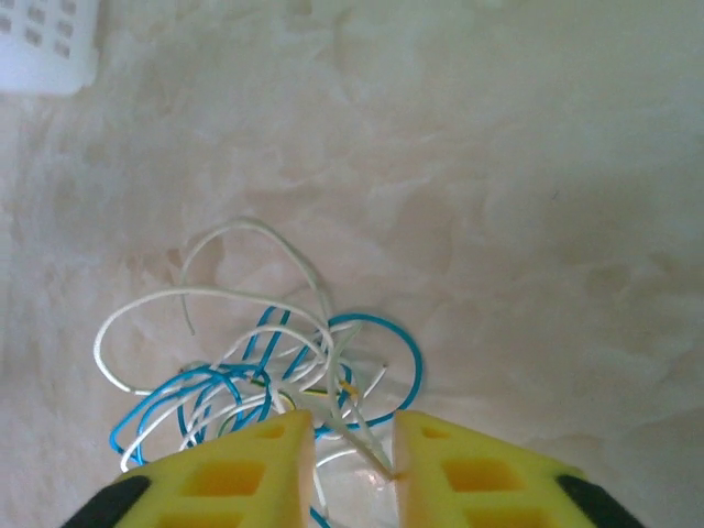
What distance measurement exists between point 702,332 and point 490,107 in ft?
0.24

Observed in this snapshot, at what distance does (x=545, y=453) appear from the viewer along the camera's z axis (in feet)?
0.35

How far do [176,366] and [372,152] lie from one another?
12.9 centimetres

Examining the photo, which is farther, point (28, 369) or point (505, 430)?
point (28, 369)

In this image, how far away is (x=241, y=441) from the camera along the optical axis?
0.07 m

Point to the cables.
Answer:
(265, 352)

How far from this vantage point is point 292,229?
0.16 m

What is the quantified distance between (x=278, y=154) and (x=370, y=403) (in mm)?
94

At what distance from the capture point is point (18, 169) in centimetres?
30.5

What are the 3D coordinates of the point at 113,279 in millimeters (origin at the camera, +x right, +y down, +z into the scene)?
(-124, 6, 224)

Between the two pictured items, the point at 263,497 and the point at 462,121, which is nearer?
the point at 263,497

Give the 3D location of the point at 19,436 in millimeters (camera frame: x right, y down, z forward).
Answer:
(-223, 112, 287)

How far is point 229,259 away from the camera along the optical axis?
0.571 ft

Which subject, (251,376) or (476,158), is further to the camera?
(251,376)

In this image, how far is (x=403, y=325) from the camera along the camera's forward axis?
0.13 metres

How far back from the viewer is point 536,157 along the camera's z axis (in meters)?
0.11

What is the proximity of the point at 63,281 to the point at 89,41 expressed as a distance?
0.14m

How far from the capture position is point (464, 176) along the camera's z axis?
0.12 metres
